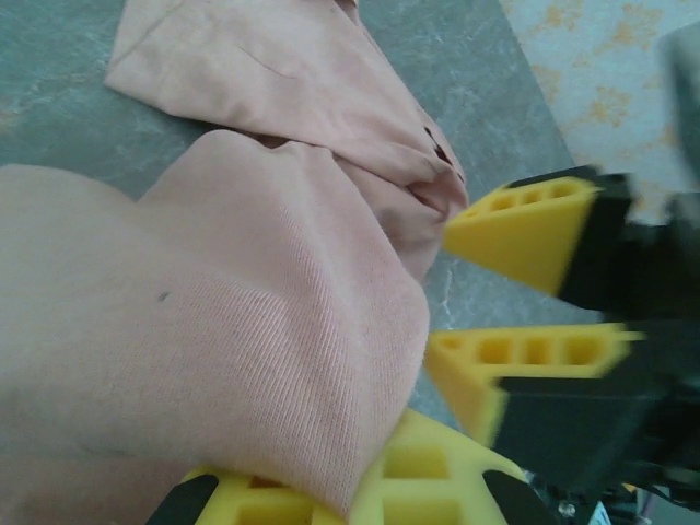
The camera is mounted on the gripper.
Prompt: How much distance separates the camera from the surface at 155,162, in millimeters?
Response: 249

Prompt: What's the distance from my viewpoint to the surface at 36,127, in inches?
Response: 8.6

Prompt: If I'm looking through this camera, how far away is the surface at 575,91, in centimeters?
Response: 59.6

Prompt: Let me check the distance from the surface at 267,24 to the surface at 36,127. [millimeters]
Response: 157

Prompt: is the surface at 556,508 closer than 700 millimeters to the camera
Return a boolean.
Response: true

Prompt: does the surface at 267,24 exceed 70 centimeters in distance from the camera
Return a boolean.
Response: false

